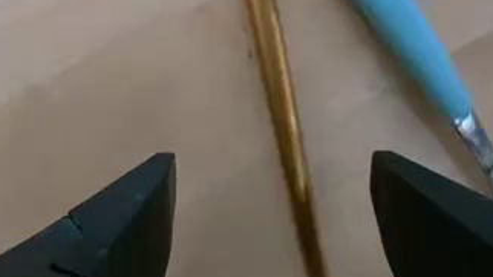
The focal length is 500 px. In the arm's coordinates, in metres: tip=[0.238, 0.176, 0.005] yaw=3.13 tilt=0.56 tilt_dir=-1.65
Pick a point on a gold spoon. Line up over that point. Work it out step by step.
Gold spoon: pixel (279, 77)
Going straight down, the gripper lands at: (272, 177)
Gap right in the picture: about 0.002 m
Gap up in the picture: about 0.024 m
Picture right, in the arm's axes = (cos(yaw), sin(yaw)) = (cos(3.13), sin(3.13)) = (-1.000, 0.012)
Picture up, in the arm's axes = (-sin(yaw), cos(yaw)) = (-0.012, -1.000)
Move = gap right * picture right + gap up * picture up = 0.002 * (-1.000, 0.012) + 0.024 * (-0.012, -1.000) = (-0.002, -0.024) m
Goal = tip + move = (0.238, 0.176) + (-0.002, -0.024) = (0.236, 0.152) m
Length of the move = sqrt((-0.002)^2 + (-0.024)^2) = 0.024 m
Lined up already (within 0.02 m)? 0.024 >= 0.02, so no
